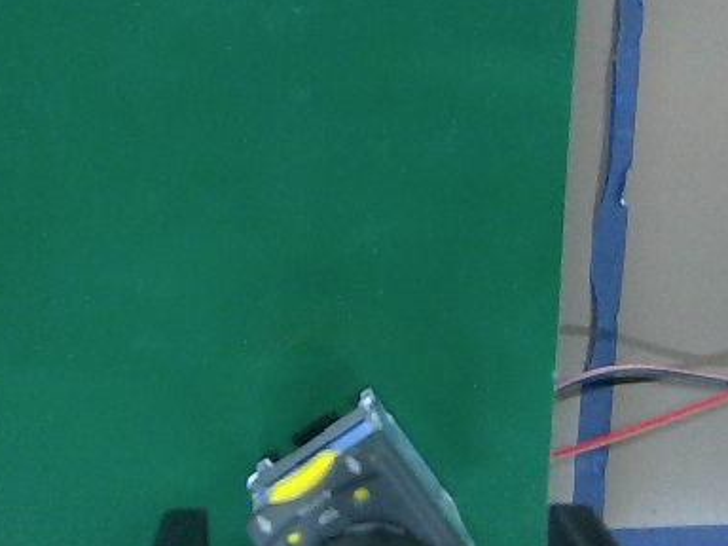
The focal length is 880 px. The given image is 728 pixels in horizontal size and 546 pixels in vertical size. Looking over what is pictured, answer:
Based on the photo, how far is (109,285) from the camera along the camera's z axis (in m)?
0.171

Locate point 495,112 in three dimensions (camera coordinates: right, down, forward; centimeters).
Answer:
(2.6, -3.2, 17.4)

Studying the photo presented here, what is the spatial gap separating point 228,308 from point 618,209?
0.131 metres

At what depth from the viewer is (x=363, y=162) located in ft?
0.567

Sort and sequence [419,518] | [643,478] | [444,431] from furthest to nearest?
1. [643,478]
2. [444,431]
3. [419,518]

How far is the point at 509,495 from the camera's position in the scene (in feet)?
0.627

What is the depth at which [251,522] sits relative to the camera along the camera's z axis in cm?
16.9

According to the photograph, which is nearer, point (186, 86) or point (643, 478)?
point (186, 86)

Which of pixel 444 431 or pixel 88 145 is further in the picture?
pixel 444 431

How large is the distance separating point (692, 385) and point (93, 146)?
0.633 feet

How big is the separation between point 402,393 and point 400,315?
0.055ft

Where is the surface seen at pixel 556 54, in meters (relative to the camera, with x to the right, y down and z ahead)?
(0.038, -0.043, 0.172)

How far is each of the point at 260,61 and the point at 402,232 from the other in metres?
0.044

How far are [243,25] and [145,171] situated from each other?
34mm

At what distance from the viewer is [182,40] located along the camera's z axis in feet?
0.537

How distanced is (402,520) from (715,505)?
157mm

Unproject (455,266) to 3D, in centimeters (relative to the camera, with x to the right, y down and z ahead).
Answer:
(1.9, -0.1, 17.9)

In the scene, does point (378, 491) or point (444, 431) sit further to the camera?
point (444, 431)

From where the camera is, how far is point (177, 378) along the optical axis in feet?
0.582

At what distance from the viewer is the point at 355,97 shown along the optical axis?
0.558ft

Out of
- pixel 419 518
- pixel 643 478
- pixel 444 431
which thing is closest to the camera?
pixel 419 518

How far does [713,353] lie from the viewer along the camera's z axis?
0.269m

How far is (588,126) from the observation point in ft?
0.823
